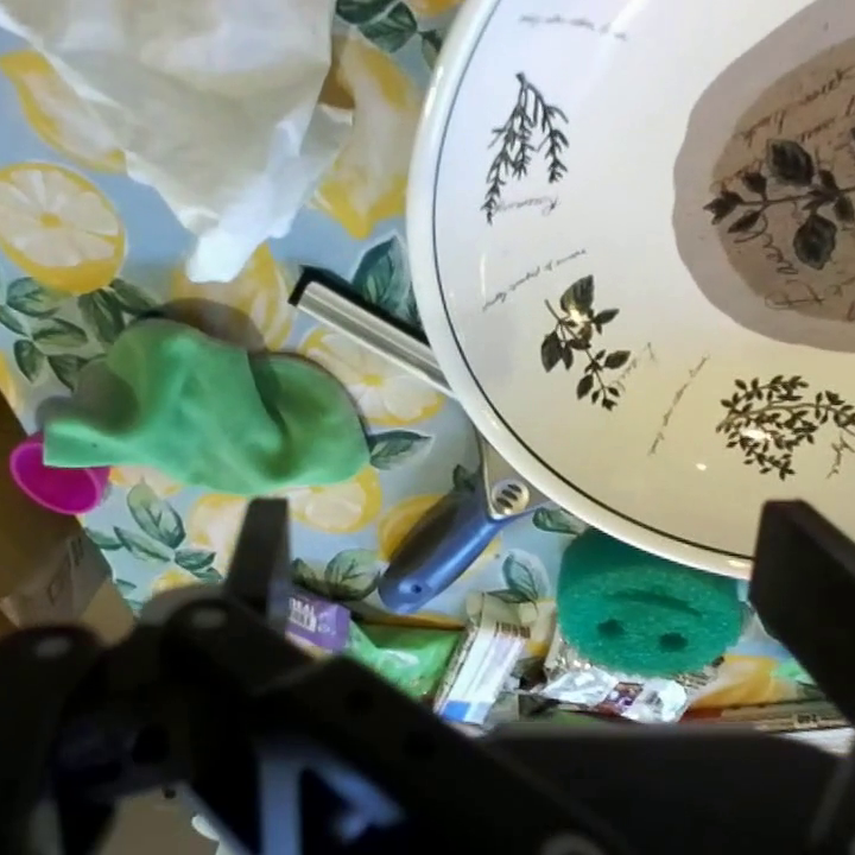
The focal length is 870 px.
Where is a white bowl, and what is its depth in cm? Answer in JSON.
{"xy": [610, 179], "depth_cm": 34.9}
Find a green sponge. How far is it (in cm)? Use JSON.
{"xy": [645, 599], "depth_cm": 46.8}
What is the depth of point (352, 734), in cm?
8.5
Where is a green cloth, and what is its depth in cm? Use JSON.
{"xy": [213, 410], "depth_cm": 46.7}
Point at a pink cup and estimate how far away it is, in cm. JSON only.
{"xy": [58, 479], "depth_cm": 54.3}
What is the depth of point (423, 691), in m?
0.61
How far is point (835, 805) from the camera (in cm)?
7.4
